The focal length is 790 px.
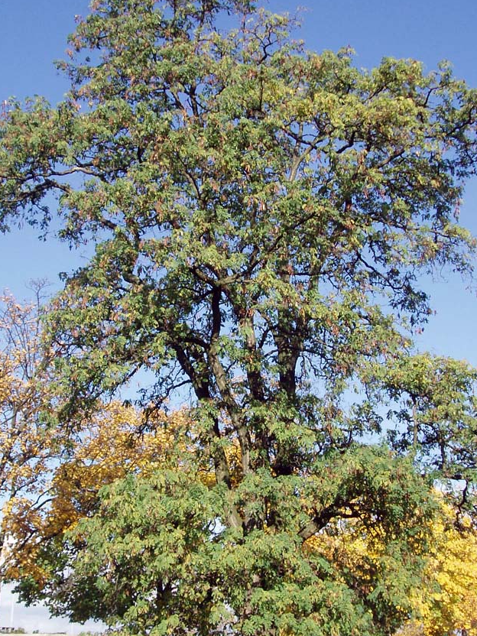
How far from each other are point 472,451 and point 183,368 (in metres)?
5.69

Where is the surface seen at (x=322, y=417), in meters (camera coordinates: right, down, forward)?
(1.47, 1.75, 13.83)

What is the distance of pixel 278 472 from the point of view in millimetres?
14422

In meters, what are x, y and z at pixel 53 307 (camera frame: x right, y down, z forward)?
(-3.31, -0.18, 14.44)

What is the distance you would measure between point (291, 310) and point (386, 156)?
12.6 feet

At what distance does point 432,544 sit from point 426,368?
132 inches

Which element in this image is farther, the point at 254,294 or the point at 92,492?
the point at 92,492

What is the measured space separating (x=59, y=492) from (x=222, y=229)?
13457 mm

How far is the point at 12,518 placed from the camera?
2322 centimetres

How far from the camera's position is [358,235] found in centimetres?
1459

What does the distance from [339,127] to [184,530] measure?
7.48m

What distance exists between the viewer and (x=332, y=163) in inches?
572

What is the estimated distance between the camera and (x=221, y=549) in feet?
39.0

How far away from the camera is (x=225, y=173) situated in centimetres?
1421

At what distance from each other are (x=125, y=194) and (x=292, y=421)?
191 inches

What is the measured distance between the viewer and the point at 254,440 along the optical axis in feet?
48.8

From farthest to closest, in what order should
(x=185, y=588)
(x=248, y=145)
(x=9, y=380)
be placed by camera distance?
1. (x=9, y=380)
2. (x=248, y=145)
3. (x=185, y=588)

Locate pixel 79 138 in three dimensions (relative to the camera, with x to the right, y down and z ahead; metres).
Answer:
(-2.97, -3.35, 15.23)

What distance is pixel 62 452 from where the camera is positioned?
20503mm

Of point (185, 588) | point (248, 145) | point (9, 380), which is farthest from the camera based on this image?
point (9, 380)

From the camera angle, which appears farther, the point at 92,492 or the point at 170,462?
the point at 92,492

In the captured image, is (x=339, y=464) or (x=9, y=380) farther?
(x=9, y=380)

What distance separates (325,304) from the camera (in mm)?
13433
